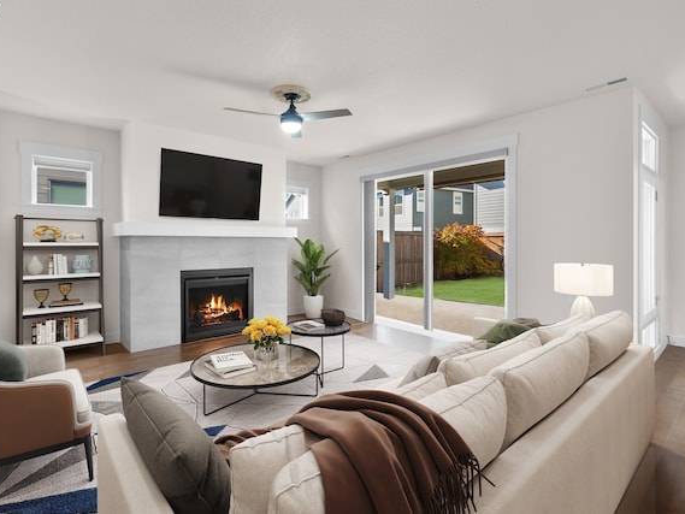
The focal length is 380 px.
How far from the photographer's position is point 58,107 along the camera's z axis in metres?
3.99

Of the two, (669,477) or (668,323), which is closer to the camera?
(669,477)

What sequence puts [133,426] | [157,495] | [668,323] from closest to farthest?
1. [157,495]
2. [133,426]
3. [668,323]

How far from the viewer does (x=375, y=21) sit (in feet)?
8.29

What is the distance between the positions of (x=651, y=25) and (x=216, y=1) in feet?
9.36

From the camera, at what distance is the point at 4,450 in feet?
5.98

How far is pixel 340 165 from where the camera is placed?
6771mm

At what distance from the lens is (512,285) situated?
4.54 m

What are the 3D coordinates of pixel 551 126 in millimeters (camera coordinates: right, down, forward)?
(2227, -1386, 4148)

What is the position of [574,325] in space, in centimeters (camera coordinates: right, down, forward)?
(138, 41, 232)

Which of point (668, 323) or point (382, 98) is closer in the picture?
point (382, 98)

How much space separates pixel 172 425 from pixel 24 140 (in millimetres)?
4807

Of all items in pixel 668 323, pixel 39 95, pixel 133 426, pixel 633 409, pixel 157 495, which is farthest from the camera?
pixel 668 323

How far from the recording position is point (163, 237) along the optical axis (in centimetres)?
471

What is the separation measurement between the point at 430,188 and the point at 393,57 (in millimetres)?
2632

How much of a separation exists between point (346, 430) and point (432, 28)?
2694 mm

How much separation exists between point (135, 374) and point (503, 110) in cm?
470

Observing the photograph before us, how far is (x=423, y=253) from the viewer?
559 cm

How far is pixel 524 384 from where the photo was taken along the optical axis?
1301 millimetres

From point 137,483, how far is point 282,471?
54 centimetres

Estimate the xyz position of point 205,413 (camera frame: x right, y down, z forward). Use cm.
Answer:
(-103, 117, 283)

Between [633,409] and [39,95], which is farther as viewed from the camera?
[39,95]

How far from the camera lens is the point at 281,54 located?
2927 mm
